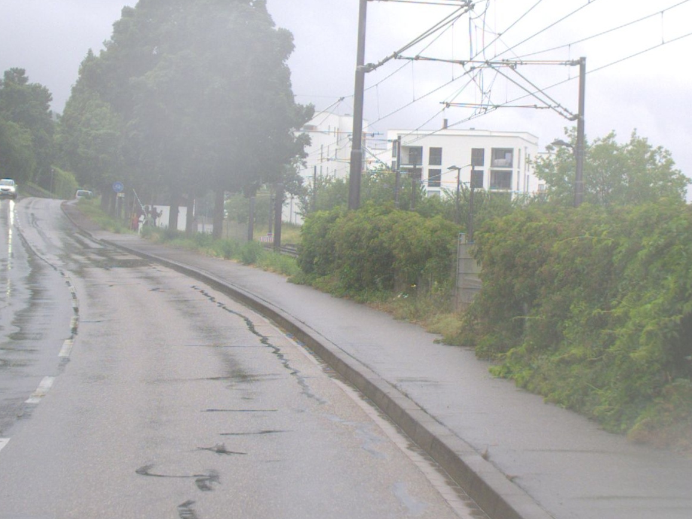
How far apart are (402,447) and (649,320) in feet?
6.94

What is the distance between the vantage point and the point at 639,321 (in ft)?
52.0

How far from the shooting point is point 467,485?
1255cm

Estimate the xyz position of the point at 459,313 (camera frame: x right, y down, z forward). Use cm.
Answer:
(162, 76, 2920)

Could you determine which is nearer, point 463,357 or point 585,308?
point 585,308

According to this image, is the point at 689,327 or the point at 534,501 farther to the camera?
the point at 689,327

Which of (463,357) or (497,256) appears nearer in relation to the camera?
(463,357)

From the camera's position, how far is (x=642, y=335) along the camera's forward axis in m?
15.0

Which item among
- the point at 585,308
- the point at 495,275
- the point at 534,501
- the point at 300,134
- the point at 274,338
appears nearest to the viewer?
the point at 534,501

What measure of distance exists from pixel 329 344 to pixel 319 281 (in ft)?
60.4

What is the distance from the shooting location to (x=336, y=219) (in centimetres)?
4405

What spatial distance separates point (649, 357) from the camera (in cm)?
1471

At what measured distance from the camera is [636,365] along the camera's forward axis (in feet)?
50.4

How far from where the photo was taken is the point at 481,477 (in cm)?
1213

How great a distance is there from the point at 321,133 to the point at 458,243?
152 ft

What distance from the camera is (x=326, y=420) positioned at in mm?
16397

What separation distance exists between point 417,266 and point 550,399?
15.4 metres

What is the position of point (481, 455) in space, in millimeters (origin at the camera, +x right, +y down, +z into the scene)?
(861, 1233, 13045)

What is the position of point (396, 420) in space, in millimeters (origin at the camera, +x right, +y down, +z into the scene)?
(406, 1272, 16378)

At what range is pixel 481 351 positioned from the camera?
2305 cm

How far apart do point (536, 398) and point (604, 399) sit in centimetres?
145

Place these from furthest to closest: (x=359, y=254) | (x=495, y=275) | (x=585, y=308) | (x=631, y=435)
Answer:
(x=359, y=254) → (x=495, y=275) → (x=585, y=308) → (x=631, y=435)

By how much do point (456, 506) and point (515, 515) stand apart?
3.63 feet
